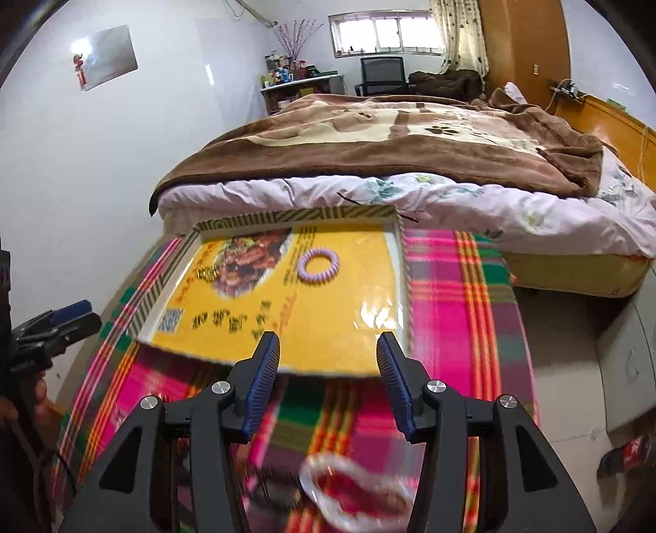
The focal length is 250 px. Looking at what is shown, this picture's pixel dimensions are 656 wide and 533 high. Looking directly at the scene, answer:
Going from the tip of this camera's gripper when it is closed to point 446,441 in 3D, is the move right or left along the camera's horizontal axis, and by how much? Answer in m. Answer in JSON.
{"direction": "right", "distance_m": 0.031}

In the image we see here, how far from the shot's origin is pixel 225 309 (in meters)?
0.28

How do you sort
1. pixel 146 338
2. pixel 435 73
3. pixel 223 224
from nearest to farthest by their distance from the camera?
pixel 146 338 < pixel 223 224 < pixel 435 73

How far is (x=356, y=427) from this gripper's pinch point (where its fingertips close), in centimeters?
10.3

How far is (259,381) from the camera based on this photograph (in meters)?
0.08

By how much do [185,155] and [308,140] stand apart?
1.13 metres

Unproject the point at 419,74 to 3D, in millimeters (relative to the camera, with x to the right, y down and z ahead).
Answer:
(829, -1783, 1594)

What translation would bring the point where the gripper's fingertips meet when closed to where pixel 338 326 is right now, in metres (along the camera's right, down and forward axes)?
(0.011, 0.015, 0.117)

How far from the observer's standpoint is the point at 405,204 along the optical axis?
0.51 metres

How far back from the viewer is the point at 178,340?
0.26 metres

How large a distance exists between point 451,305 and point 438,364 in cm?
7.0

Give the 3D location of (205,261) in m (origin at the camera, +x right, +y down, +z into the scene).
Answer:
(-0.187, -0.022, 0.361)

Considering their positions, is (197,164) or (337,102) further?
(337,102)

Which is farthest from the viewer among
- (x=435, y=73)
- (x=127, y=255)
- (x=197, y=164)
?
(x=435, y=73)

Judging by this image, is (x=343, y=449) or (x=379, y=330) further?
(x=379, y=330)

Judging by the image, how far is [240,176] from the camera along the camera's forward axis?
26.42 inches

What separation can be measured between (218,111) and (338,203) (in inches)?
69.42

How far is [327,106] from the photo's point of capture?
1.07 metres

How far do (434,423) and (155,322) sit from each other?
0.35m

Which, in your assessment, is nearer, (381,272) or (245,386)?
(245,386)

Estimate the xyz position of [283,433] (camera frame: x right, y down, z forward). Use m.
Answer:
(-0.036, 0.134, 0.182)

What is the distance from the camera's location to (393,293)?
0.861ft

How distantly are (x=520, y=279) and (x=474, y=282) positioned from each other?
428 mm

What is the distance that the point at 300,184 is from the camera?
59.6 centimetres

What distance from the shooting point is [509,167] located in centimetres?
55.5

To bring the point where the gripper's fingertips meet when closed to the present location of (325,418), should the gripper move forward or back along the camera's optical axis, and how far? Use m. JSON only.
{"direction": "forward", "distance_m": 0.058}

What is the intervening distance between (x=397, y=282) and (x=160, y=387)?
0.30m
